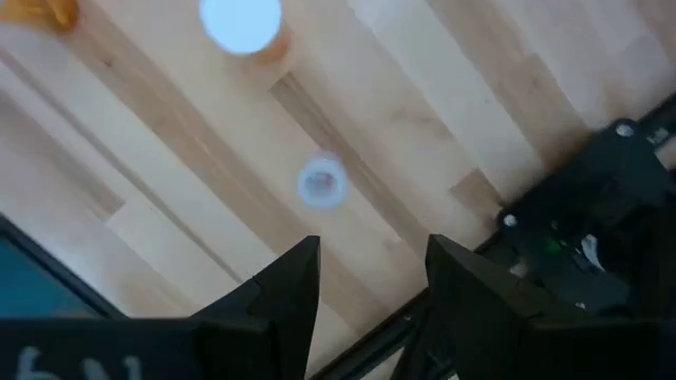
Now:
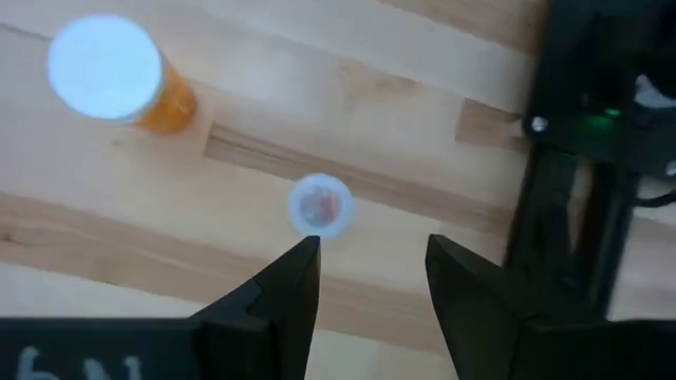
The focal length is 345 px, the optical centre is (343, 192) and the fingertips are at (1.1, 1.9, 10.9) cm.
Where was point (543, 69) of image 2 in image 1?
[543, 184]
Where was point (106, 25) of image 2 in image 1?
out of view
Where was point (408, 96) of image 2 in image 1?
[439, 140]
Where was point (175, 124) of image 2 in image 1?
[264, 59]
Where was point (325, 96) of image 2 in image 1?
[379, 101]
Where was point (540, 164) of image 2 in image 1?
[492, 246]
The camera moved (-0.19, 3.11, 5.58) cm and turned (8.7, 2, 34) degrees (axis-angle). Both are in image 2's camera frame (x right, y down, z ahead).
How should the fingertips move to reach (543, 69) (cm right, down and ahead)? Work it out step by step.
Match in image 1: (543, 184)
Lens distortion: small
Without the rotation = (543, 184) rotated by (-8.7, -2, -34) degrees = (502, 129)
Shift in y = 129 − 69 = 60 px
Pixels from centre = 129 − 192 = -63 px
Depth = (focal length × move down − pixels from centre × move ahead) ÷ shift = (345 × 3.11 − (-63) × 5.58) ÷ 60 = (1072.95 − (-351.54)) ÷ 60 = 1424.49 ÷ 60 = 23.7 cm
Right of the camera ≈ 13.9 cm
Down from the camera ≈ -8.6 cm
From the fingertips = (right, down, depth) − fingertips = (13.9, -8.6, 23.7) − (1.1, 1.9, 10.9) = (12.8, -10.5, 12.8) cm
If I closed now, would that point be between the fingertips? no
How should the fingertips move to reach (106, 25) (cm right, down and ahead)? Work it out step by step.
Match in image 1: out of view, so can't triangulate
Depth ≈ 15.0 cm
Right of the camera ≈ -10.5 cm
Down from the camera ≈ -7.4 cm
From the fingertips = (right, down, depth) − fingertips = (-10.5, -7.4, 15.0) − (1.1, 1.9, 10.9) = (-11.6, -9.3, 4.1) cm
If I closed now, would that point be between the fingertips? no
